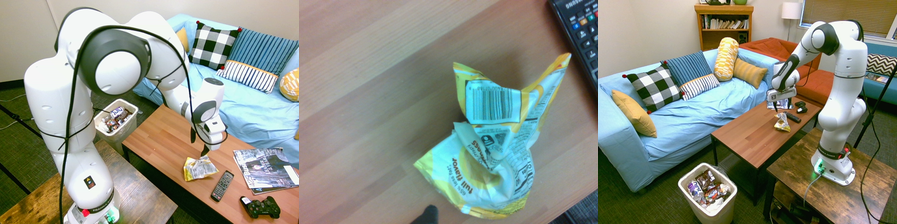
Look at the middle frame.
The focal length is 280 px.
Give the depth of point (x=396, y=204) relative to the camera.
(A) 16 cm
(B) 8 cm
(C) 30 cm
C
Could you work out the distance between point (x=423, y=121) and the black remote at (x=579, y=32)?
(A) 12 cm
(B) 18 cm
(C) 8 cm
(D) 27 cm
B
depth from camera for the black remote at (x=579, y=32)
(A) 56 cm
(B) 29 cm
B
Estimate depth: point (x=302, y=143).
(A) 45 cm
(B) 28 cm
B
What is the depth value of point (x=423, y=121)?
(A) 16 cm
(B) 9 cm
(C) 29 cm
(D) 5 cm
C
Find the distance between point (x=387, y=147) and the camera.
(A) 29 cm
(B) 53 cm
A
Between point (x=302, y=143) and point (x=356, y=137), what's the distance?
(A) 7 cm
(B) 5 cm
B
